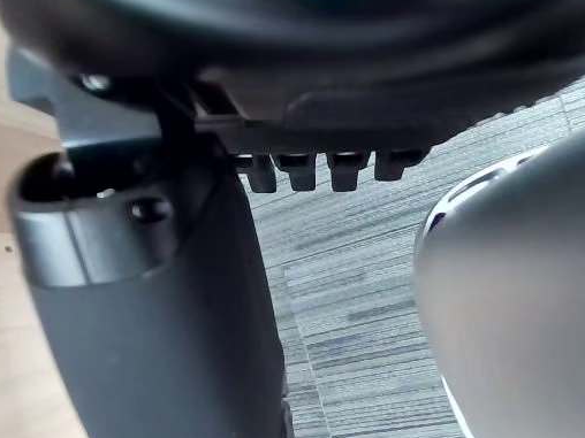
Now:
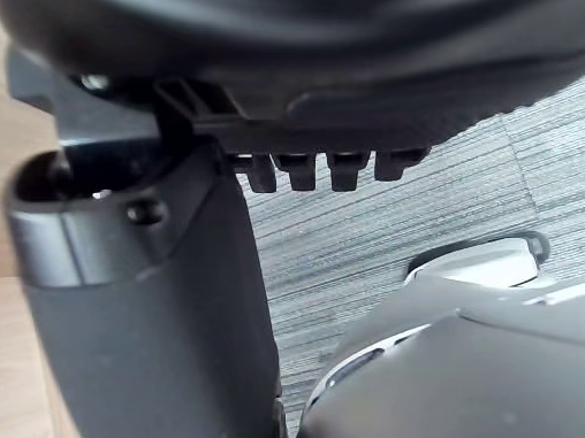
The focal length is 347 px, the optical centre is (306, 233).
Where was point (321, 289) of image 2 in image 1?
[353, 246]
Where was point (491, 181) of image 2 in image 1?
[536, 134]
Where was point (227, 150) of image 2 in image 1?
on the gripper
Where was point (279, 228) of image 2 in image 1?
hidden
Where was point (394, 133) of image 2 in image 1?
on the gripper
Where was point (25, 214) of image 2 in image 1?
on the gripper
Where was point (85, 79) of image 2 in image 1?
on the gripper
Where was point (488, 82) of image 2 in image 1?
on the gripper
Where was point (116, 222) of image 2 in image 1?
on the gripper
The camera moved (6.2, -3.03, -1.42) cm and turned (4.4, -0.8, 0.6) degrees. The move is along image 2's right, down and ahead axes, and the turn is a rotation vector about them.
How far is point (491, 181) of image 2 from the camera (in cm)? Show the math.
Match in image 1: (536, 134)
Lens distortion: small
Without the rotation = (536, 134) rotated by (-4.4, 0.8, -0.6) degrees = (538, 159)
Shift in x = 538 − 491 = 47 px
Pixels from centre = 538 − 306 = 232 px
Depth = (focal length × move right − pixels from centre × move ahead) / shift = (347 × 6.2 − 232 × (-1.42)) / 47 = (2151.4 − (-329.44)) / 47 = 2480.84 / 47 = 52.8 cm
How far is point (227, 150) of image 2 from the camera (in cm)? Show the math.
Match in image 1: it moves with the camera, so can't triangulate
Estimated depth ≈ 7.0 cm
